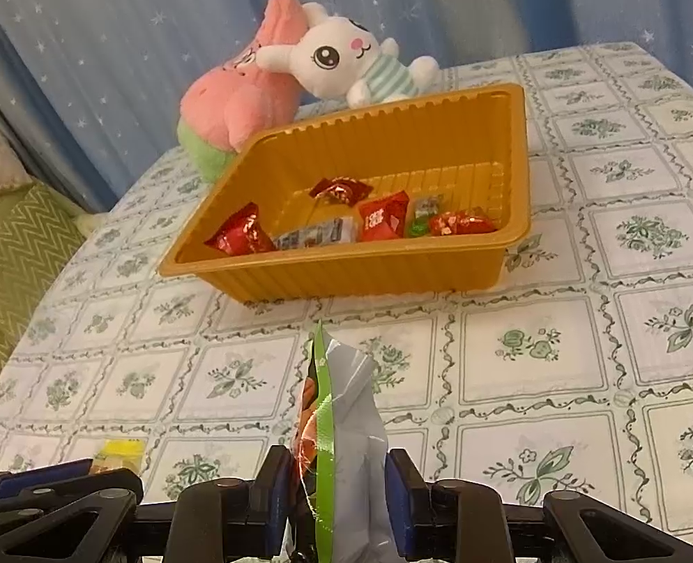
**Which is closest to the camera between the packet at pixel (348, 390) and the spot at pixel (143, 239)?**
The packet at pixel (348, 390) is the nearer one.

**Give me the difference in range between the spot at pixel (351, 562) and the spot at pixel (638, 541), the first being farther. Answer in inches.**
It's 1.9 inches deeper.

**distance camera the spot at pixel (484, 536)
Answer in inches.**
Maybe 2.9 inches.

**If I'm looking through this camera, how far away is the spot at pixel (366, 189) (inches)?**
That's 18.6 inches.

**Find which of the spot at pixel (141, 58) and the spot at pixel (566, 287) lies farther from the camera.**
The spot at pixel (141, 58) is further away.

**How far is it from the spot at pixel (484, 536) over to the packet at pixel (348, 390) (inches)?**
2.7 inches

